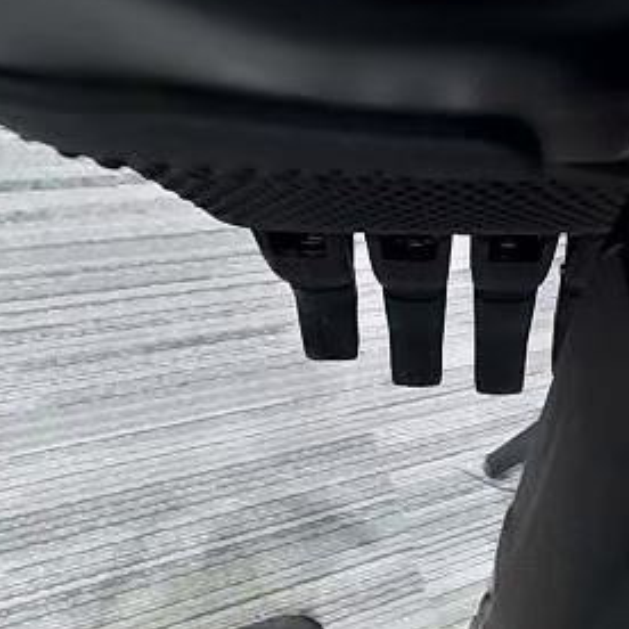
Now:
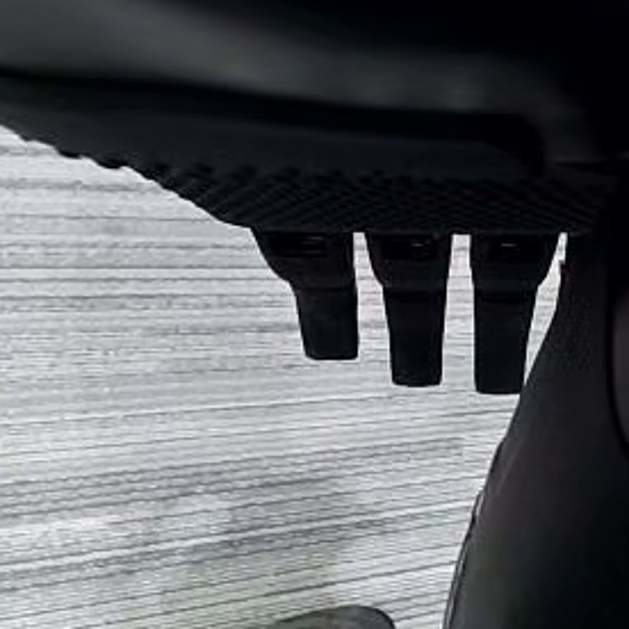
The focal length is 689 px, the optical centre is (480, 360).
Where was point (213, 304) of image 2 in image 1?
[93, 331]
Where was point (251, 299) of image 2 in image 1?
[134, 321]
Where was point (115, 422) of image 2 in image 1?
[0, 466]
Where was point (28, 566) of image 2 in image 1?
out of view
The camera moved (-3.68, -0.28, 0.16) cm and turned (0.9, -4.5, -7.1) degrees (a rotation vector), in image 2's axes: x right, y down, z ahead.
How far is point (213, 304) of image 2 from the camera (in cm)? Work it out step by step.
In image 1: (93, 331)
Lens distortion: small
Corrected for the turn = (93, 331) rotated by (-0.9, 4.5, 7.1) degrees = (167, 300)
Disparity in x = 167 − 213 = -46 px
Pixels from centre = 167 − 480 = -313 px
Depth = (focal length × move right − pixels from centre × move ahead) ÷ disparity = (689 × (-3.68) − (-313) × 0.16) ÷ (-46) = (-2535.52 − (-50.08)) ÷ (-46) = -2485.44 ÷ (-46) = 54.0 cm
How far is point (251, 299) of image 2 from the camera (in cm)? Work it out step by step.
In image 1: (134, 321)
Lens distortion: small
Corrected for the turn = (134, 321) rotated by (-0.9, 4.5, 7.1) degrees = (206, 295)
Disparity in x = 206 − 251 = -45 px
Pixels from centre = 206 − 480 = -274 px
Depth = (focal length × move right − pixels from centre × move ahead) ÷ disparity = (689 × (-3.68) − (-274) × 0.16) ÷ (-45) = (-2535.52 − (-43.84)) ÷ (-45) = -2491.68 ÷ (-45) = 55.4 cm
